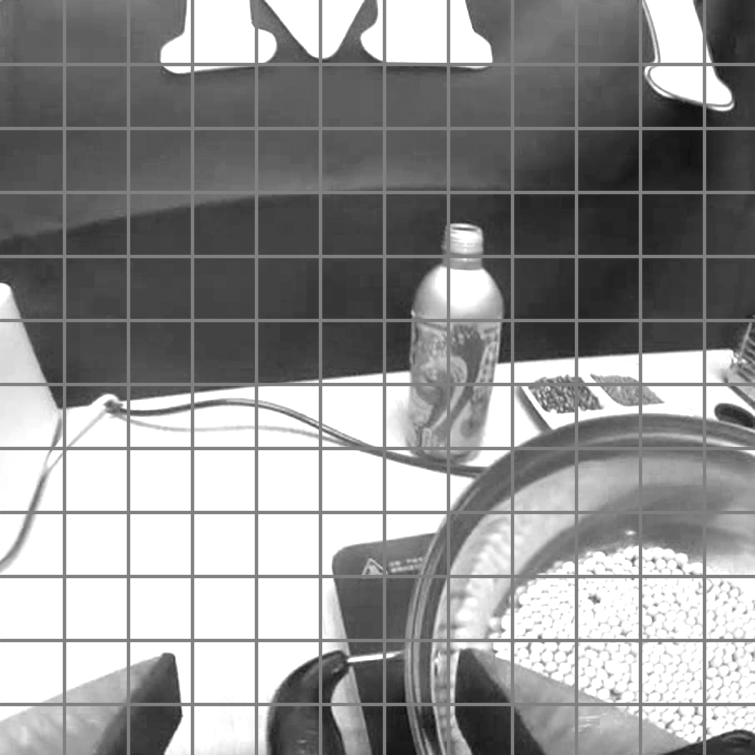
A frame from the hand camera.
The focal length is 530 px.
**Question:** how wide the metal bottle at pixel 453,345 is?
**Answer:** 56 mm wide.

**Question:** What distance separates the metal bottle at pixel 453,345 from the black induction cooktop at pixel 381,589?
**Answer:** The distance is about 167 mm.

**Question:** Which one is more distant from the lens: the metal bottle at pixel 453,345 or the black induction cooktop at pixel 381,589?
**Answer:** The metal bottle is the farther one.

